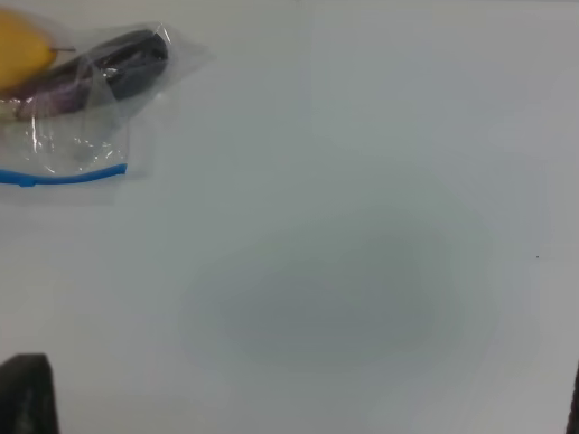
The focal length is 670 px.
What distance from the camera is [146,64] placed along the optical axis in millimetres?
580

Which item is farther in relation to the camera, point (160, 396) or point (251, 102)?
point (251, 102)

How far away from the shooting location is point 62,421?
1.259 feet

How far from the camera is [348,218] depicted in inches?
18.85

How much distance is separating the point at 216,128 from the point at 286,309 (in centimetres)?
18.9

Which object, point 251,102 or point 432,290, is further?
point 251,102

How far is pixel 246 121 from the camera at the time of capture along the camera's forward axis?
1.822 ft

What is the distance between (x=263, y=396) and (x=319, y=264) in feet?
0.34

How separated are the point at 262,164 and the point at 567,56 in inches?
11.42

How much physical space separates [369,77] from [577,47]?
18.7cm

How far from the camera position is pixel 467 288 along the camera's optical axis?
43.3 cm

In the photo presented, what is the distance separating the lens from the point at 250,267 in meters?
0.45

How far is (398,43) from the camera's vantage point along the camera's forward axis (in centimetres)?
62.1

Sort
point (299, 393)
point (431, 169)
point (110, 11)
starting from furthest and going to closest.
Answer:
point (110, 11)
point (431, 169)
point (299, 393)

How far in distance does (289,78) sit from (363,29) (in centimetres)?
10.0

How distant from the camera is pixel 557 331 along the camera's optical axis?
1.343 feet

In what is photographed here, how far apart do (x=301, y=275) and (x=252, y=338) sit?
57mm

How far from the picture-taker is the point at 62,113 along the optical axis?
56.2 centimetres

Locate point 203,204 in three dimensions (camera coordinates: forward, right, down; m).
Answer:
(0.495, -0.063, -0.009)

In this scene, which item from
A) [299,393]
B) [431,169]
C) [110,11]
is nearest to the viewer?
[299,393]

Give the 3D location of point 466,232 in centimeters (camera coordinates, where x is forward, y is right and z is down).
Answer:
(46.5, 12.2, 1.0)

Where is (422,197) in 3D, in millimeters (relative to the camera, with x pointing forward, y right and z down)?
(489, 96, -14)

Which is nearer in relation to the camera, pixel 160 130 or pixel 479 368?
pixel 479 368
